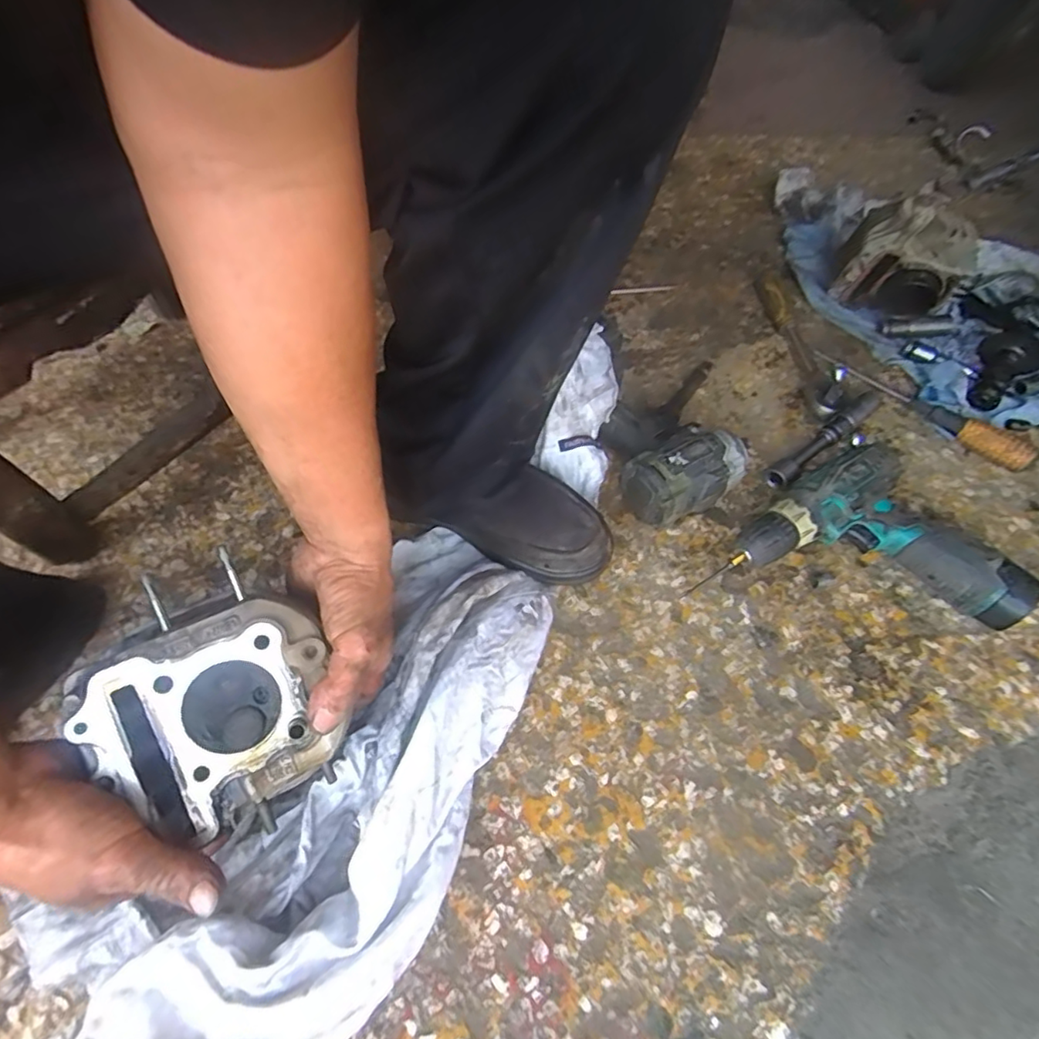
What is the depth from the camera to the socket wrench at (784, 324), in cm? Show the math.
Edges: (769, 272), (832, 414)
Actual size across the view ≈ 19.2 cm
Size in pixels = √((832 − 769)² + (414 − 272)²) = 155 px
Focal length ≈ 580 px
Distance = focal length × actual size / size in pixels = 580 × 19.2 / 155 = 71.8 cm
